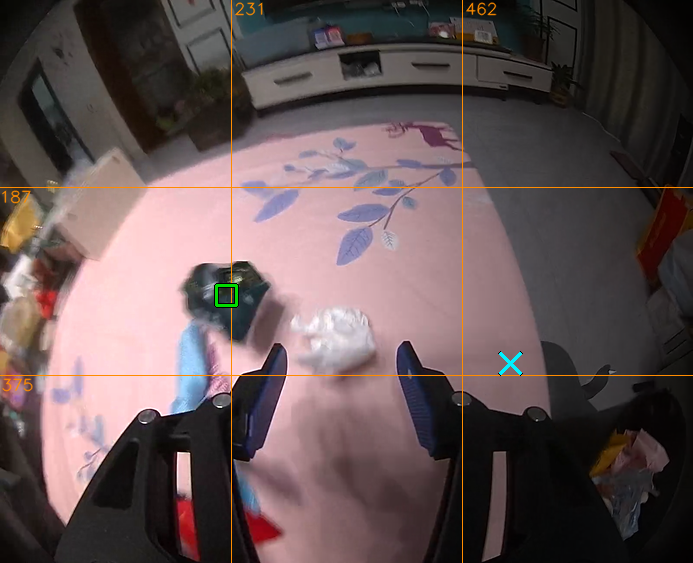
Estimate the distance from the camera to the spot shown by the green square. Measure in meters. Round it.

Looks like 0.17 m.

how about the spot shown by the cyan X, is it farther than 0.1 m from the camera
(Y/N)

Y

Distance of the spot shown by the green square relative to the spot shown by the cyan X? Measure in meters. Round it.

0.20 m or so.

